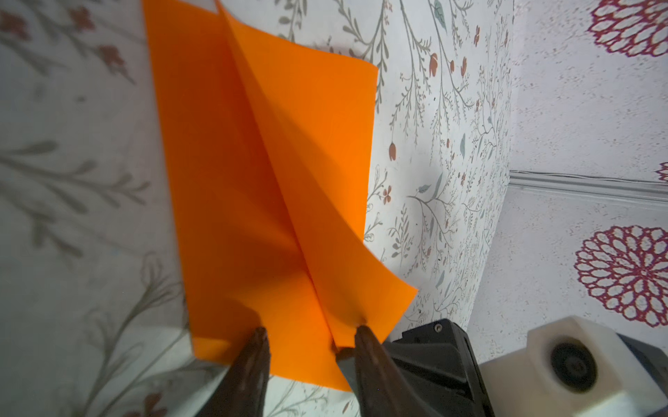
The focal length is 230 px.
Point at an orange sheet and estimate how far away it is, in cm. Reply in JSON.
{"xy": [251, 277], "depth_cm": 8.6}
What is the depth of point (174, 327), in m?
0.072
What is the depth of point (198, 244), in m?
0.072
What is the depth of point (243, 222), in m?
0.079
